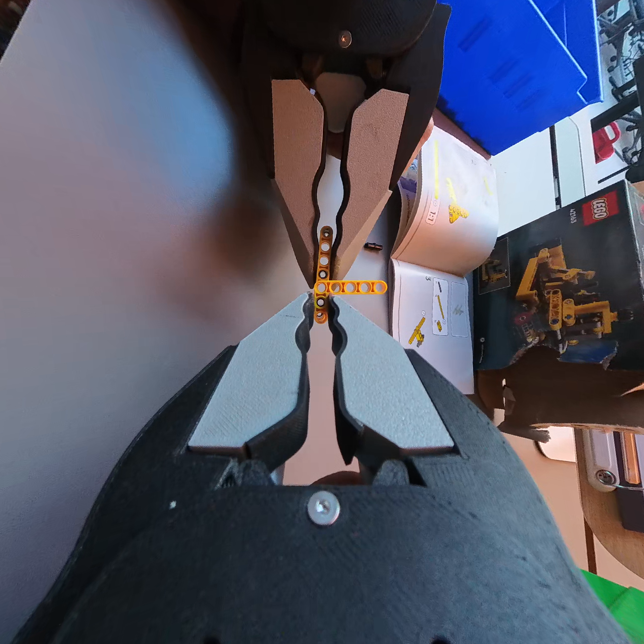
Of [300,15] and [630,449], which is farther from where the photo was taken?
[630,449]

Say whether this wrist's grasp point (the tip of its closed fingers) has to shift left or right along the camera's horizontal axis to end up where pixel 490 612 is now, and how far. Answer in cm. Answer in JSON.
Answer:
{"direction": "right", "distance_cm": 2.5}

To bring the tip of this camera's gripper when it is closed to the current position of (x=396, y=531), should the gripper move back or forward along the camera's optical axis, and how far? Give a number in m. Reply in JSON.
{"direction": "back", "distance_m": 0.106}

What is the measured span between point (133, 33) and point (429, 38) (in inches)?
7.23

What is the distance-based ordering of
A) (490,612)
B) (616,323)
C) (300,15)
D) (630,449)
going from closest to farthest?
(490,612) → (300,15) → (616,323) → (630,449)

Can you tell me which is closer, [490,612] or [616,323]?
[490,612]

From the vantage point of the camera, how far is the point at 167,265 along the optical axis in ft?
0.526

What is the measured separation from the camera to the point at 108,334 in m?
0.142

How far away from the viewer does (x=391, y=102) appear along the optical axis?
0.414 ft

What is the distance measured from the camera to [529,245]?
249 millimetres

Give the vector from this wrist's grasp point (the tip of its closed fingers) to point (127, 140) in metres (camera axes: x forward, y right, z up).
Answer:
(0.008, -0.115, 0.094)

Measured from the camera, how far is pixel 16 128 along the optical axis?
0.451 ft

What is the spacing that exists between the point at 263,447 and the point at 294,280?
0.479ft

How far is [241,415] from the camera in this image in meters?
0.071

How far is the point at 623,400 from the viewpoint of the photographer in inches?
7.37

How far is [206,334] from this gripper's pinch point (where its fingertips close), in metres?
0.074

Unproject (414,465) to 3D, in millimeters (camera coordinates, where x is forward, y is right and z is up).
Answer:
(61, 21, -32)

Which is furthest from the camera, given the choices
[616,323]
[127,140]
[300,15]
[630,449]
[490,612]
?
[630,449]

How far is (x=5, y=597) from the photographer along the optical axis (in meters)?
0.112

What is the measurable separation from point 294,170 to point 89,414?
159mm

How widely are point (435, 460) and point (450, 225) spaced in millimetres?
223

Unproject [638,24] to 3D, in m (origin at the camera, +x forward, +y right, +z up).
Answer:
(3.054, 3.577, 3.357)

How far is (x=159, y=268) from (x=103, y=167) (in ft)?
0.207

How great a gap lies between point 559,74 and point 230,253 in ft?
1.134

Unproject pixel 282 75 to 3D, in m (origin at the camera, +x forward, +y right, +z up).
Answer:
(0.124, -0.018, 0.113)

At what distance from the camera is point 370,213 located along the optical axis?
14.3cm

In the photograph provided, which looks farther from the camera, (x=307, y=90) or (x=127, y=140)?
(x=127, y=140)
